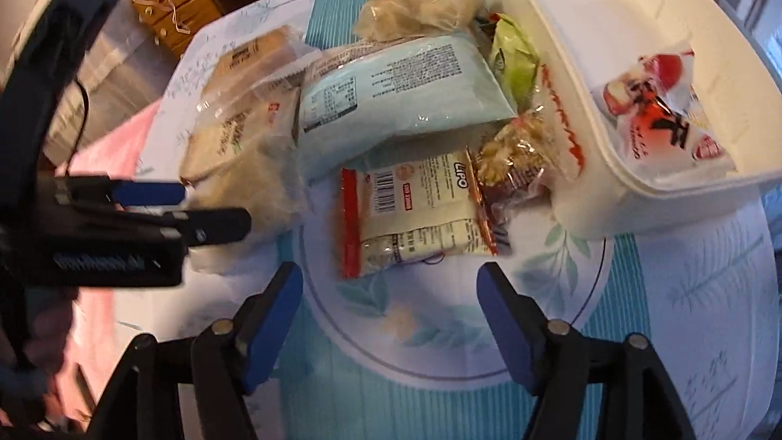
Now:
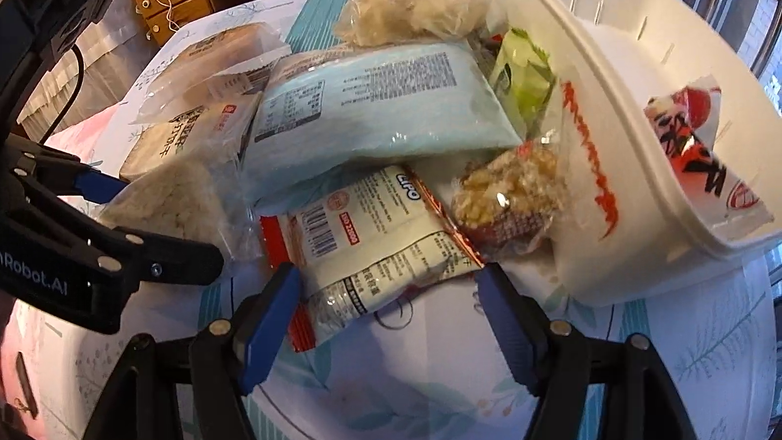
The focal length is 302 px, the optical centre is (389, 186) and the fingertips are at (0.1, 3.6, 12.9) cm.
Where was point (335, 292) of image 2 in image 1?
[384, 242]
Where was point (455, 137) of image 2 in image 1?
[464, 115]
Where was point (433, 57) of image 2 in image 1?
[441, 50]
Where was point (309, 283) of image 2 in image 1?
[366, 230]
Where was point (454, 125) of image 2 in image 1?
[462, 106]
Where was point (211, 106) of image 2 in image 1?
[256, 106]
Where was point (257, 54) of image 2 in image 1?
[292, 60]
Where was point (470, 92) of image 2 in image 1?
[472, 79]
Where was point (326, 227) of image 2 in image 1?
[391, 191]
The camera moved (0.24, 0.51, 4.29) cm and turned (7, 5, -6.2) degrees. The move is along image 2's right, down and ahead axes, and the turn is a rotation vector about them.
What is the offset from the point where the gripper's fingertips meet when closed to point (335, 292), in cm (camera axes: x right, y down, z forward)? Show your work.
Match in image 1: (384, 242)
Lens distortion: too large to triangulate
Estimated depth ~ 11.5 cm
Right of the camera ~ -2.2 cm
Down from the camera ~ 4.3 cm
Offset = (right, down, depth) - fingertips = (-2.2, 4.3, 11.5) - (0.1, 3.6, 12.9) = (-2.3, 0.7, -1.4) cm
Between the fingers? maybe
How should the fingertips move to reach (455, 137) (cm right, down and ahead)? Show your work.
Match in image 1: (464, 115)
Lens distortion: too large to triangulate
Estimated depth ~ 12.4 cm
Right of the camera = (x - centre x) * depth / focal length = (455 - 389) * 12.4 / 302 = 2.7 cm
Down from the camera = (y - centre y) * depth / focal length = (137 - 186) * 12.4 / 302 = -2.0 cm
Offset = (right, down, depth) - fingertips = (2.7, -2.0, 12.4) - (0.1, 3.6, 12.9) = (2.6, -5.6, -0.5) cm
Between the fingers? no
